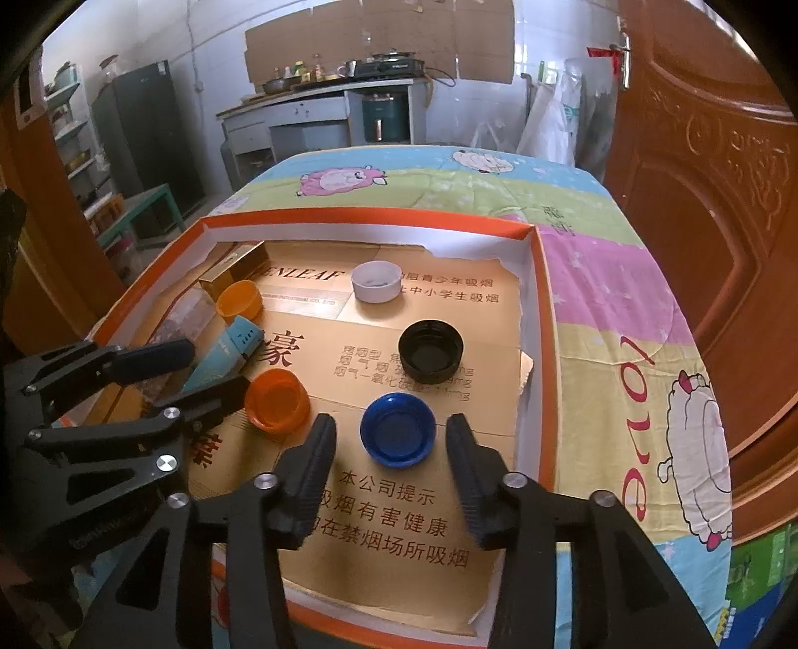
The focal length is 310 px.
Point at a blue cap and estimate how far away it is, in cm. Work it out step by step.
Location: (398, 428)
Endpoints: (359, 430), (436, 430)
Span in pixels = 436 - 359 = 77 px
Actual span ≈ 3.0 cm
Distance = focal length × actual span / span in pixels = 310 × 3.0 / 77 = 12.1 cm
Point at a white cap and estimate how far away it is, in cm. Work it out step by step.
Location: (377, 281)
Endpoints: (351, 282), (401, 282)
Span in pixels = 401 - 351 = 50 px
Actual span ≈ 3.0 cm
Distance = focal length × actual span / span in pixels = 310 × 3.0 / 50 = 18.6 cm
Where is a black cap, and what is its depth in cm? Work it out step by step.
Location: (432, 352)
Endpoints: (398, 352), (463, 352)
Span in pixels = 463 - 398 = 65 px
Actual span ≈ 3.0 cm
Distance = focal length × actual span / span in pixels = 310 × 3.0 / 65 = 14.3 cm
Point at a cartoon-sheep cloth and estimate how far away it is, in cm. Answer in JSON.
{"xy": [624, 310], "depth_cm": 17.6}
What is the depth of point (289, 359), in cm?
16.0
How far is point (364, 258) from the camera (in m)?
0.218
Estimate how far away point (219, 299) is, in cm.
17.8
